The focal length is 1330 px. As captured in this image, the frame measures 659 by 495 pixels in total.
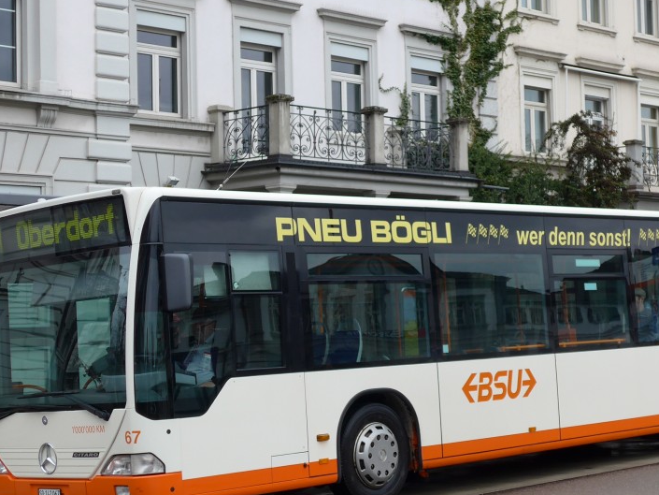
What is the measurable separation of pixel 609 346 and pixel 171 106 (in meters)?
11.3

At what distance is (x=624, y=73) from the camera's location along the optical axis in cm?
3263

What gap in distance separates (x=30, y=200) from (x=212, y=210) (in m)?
3.08

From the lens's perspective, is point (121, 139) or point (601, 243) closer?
point (601, 243)

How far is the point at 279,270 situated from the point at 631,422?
539cm

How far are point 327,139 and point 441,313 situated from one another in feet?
37.5

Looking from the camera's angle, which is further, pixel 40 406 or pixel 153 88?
pixel 153 88

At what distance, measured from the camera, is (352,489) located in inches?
476

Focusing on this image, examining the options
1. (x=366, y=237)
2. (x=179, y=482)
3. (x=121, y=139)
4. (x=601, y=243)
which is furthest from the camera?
(x=121, y=139)

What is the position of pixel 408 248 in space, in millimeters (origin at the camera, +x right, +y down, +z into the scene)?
(776, 9, 12954)

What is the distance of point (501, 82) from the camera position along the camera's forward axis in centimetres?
2920

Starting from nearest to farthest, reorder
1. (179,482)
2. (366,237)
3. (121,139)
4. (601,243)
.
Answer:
1. (179,482)
2. (366,237)
3. (601,243)
4. (121,139)

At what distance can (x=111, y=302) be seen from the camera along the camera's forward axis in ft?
35.7

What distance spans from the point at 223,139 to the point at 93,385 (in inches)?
522

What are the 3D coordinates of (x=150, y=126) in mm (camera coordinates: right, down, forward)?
(-3061, -2071, 22991)

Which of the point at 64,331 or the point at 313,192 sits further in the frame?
the point at 313,192

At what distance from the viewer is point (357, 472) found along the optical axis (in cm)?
1219

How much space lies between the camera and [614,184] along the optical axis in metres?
28.0

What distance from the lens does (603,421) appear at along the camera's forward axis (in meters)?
14.7

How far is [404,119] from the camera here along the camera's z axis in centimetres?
2540

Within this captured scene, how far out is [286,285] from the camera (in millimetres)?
11821

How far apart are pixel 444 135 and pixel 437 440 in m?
14.4

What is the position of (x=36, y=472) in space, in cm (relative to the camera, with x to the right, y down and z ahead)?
(-246, 189, 1129)
